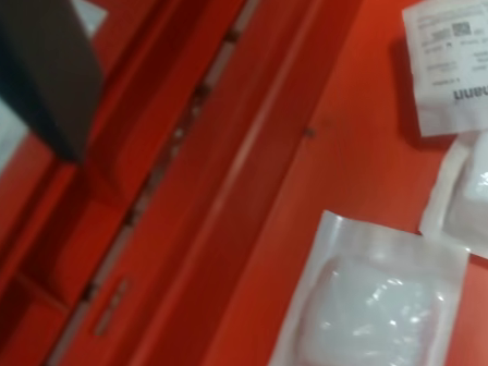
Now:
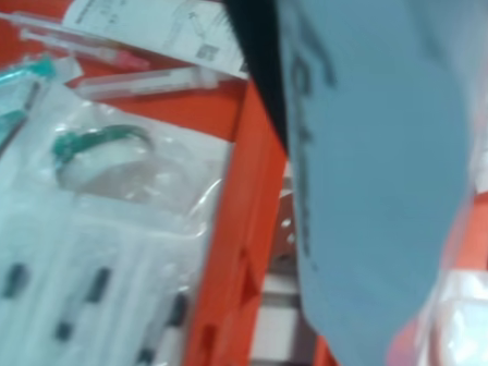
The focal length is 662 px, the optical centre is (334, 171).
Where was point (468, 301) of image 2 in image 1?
[367, 261]
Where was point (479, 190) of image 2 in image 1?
[424, 133]
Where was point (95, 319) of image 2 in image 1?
out of view
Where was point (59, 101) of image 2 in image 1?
out of view
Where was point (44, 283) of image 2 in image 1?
out of view
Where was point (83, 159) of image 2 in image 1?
out of view
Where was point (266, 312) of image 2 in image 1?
hidden
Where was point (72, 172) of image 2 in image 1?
out of view
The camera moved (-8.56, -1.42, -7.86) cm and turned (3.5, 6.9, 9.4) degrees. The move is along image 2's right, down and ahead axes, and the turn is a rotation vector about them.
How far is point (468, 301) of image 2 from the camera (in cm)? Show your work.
Match in image 1: (367, 261)
Lens distortion: small
Without the rotation = (367, 261) rotated by (-3.5, -6.9, -9.4) degrees = (305, 302)
Disparity in x = 305 - 468 = -163 px
Pixels from centre = 305 - 334 = -29 px
Depth = (focal length * move right - pixels from centre * move ahead) / disparity = (662 * (-8.56) - (-29) * (-7.86)) / (-163) = (-5666.72 - 227.94) / (-163) = -5894.66 / (-163) = 36.2 cm
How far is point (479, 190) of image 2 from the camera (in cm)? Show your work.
Match in image 1: (424, 133)
Lens distortion: small
Without the rotation = (424, 133) rotated by (-3.5, -6.9, -9.4) degrees = (340, 166)
Disparity in x = 340 - 479 = -139 px
Pixels from centre = 340 - 334 = 6 px
Depth = (focal length * move right - pixels from centre * move ahead) / disparity = (662 * (-8.56) - 6 * (-7.86)) / (-139) = (-5666.72 - (-47.16)) / (-139) = -5619.56 / (-139) = 40.4 cm
